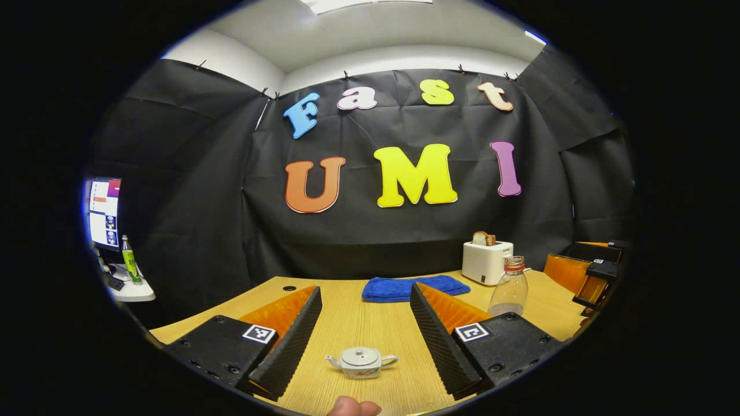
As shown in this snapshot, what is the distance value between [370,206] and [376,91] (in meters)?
0.765

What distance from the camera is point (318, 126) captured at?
873 mm

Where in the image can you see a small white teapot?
(361,362)

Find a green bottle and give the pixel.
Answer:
(130, 260)

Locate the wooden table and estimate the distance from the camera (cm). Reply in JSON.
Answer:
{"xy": [359, 324], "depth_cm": 37.8}

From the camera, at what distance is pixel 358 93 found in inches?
33.15

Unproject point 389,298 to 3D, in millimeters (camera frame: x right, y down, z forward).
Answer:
(69, 301, 509)

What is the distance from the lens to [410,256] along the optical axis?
718mm

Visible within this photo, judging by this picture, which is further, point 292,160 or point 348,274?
point 292,160

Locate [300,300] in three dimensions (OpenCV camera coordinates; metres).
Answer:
(-0.047, 0.070, 0.110)

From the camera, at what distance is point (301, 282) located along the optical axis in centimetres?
69.4

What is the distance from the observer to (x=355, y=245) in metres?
0.739

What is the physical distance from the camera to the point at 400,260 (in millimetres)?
723

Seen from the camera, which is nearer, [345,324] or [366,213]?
[345,324]

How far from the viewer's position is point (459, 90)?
2.546ft

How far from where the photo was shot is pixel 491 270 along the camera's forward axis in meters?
0.477

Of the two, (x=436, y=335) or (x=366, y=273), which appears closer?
(x=436, y=335)

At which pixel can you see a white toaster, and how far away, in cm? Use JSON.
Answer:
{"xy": [487, 261], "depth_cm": 49.7}

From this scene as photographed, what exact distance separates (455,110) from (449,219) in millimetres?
671

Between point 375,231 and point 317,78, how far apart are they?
1511 mm

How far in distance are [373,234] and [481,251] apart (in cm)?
42.2

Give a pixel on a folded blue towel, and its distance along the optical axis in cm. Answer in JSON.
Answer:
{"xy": [389, 290], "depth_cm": 54.1}

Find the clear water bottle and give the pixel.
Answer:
(510, 286)
